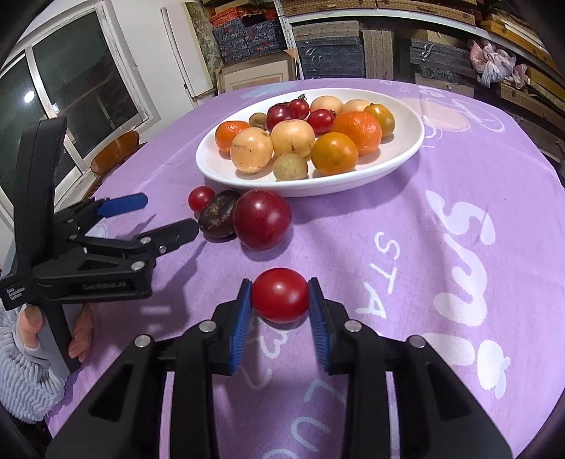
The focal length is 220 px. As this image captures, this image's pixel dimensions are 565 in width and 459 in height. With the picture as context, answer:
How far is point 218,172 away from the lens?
210 mm

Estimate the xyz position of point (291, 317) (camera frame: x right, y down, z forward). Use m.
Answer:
(0.006, 0.044, 0.105)

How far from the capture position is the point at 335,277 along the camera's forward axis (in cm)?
13.1

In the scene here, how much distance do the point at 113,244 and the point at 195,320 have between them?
0.074 m

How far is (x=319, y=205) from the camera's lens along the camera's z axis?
0.173 m

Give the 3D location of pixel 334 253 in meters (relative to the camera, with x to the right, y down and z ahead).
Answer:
(0.037, 0.014, 0.142)

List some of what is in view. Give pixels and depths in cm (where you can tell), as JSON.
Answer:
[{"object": "dark window", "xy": [81, 82]}, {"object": "wooden chair", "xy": [115, 150], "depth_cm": 78.5}]

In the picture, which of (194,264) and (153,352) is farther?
(194,264)

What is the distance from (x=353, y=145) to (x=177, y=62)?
158.3 cm

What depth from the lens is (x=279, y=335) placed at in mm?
116

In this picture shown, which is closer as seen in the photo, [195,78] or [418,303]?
[418,303]

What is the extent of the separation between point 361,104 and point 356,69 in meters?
1.103

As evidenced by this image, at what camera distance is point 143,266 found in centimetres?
9.6

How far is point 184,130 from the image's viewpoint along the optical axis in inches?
17.14

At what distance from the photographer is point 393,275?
120mm

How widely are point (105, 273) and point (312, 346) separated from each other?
118mm

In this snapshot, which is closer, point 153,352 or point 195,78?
point 153,352

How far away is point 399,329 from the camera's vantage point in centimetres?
9.8
